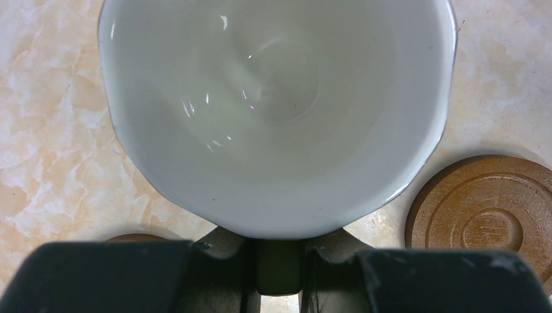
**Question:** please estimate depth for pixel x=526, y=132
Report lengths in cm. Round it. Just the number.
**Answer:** 18

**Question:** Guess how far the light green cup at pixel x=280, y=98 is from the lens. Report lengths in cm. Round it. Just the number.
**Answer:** 12

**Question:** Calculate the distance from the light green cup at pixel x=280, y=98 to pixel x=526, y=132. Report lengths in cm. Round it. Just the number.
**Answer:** 18

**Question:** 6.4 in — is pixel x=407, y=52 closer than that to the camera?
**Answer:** yes

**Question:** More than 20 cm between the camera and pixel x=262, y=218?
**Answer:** no

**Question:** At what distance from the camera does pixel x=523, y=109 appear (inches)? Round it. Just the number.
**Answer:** 7

